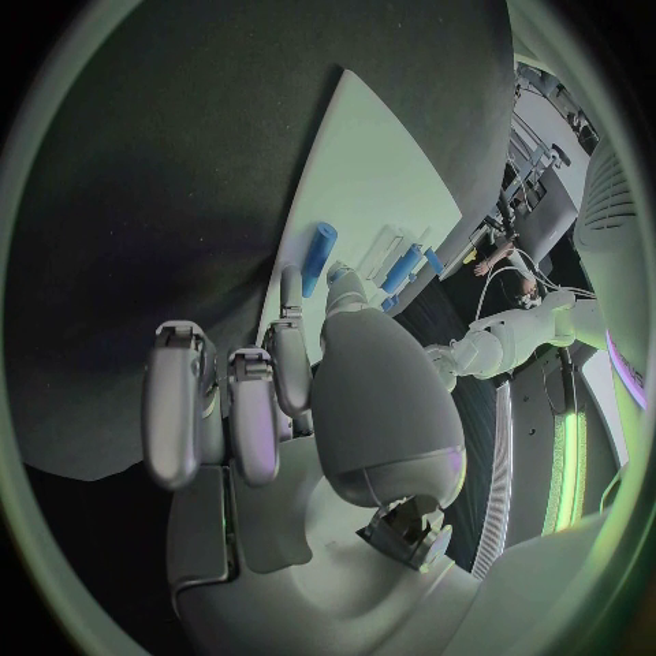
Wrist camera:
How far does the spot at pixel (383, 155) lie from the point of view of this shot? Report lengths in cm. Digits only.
9.3
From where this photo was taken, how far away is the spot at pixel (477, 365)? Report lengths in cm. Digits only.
29.7
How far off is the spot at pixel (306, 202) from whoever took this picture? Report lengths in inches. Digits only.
3.7
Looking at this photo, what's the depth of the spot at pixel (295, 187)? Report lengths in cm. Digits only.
8.5
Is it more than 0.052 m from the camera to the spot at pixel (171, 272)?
Yep.
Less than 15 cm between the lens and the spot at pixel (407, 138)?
Yep.
